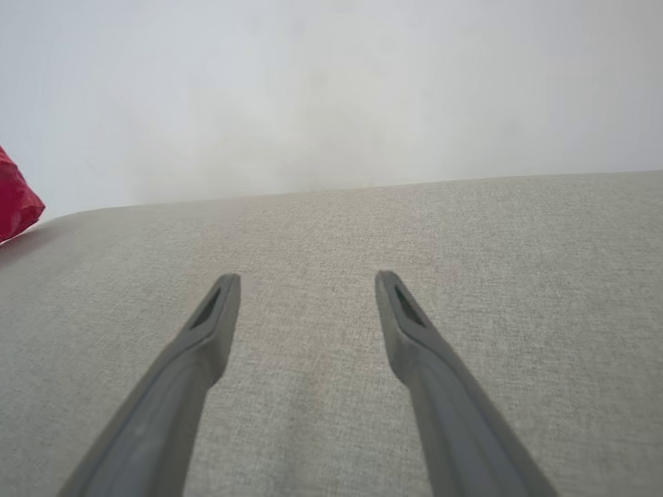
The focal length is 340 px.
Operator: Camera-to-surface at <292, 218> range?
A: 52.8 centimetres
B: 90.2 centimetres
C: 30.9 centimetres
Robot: C
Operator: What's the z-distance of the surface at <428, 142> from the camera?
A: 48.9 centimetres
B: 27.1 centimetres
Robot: A
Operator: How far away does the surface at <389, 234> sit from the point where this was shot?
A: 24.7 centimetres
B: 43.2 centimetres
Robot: A
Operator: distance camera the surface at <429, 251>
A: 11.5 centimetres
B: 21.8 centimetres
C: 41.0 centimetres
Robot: B
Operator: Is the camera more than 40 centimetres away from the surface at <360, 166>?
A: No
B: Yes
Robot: B
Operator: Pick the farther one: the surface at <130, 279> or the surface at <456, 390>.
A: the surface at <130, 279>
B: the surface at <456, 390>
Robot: A
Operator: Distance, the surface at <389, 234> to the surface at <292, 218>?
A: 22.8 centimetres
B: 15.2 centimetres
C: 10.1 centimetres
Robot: C
